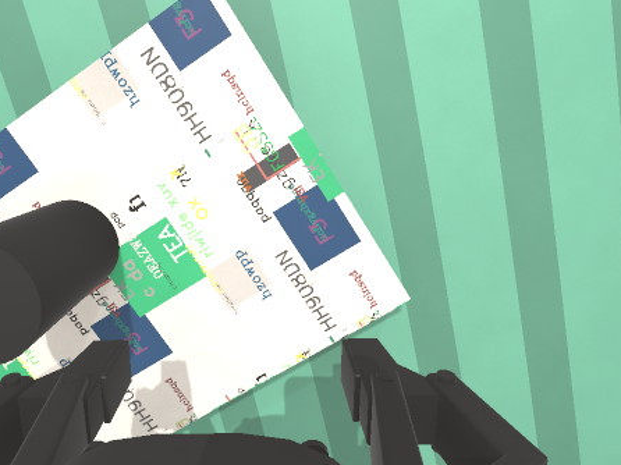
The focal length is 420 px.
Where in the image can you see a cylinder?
[10, 280]

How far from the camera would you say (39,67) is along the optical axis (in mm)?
175

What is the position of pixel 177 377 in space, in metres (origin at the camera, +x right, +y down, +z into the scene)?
(-0.062, 0.067, 0.194)

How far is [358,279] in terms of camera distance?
18.8 centimetres

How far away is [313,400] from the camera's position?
0.23 meters

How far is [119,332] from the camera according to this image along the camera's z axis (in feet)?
0.61

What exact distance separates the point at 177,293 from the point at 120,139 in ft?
0.23

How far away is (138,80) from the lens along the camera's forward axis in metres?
0.16

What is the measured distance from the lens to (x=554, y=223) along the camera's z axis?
0.693 feet

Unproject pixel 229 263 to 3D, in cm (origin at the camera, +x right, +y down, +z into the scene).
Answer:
(-3.6, 1.4, 18.2)

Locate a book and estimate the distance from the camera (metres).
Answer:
(184, 217), 0.175 metres

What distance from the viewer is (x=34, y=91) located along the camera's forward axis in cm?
17.7

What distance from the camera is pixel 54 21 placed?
171 mm

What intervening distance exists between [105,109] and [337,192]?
10.1cm
